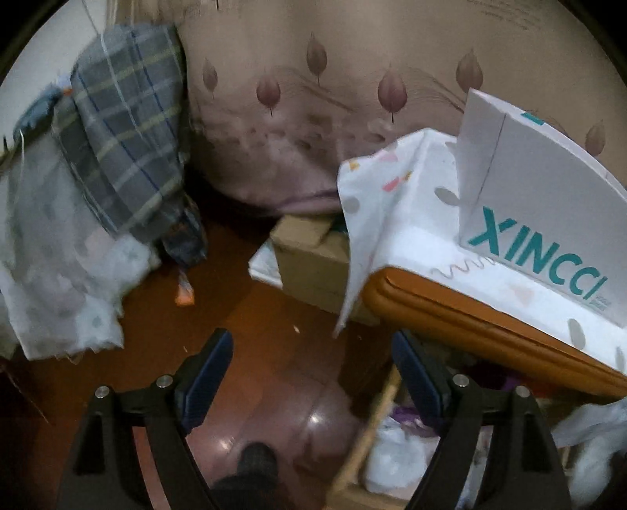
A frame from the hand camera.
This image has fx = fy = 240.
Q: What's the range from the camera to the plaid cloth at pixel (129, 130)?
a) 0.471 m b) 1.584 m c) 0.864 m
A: a) 0.471 m
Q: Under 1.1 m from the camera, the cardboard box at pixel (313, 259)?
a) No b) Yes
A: b) Yes
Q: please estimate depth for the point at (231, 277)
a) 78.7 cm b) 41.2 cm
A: a) 78.7 cm
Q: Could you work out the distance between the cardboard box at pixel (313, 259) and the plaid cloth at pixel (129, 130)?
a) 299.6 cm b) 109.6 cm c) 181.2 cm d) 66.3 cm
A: d) 66.3 cm
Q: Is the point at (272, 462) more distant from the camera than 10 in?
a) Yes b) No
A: a) Yes
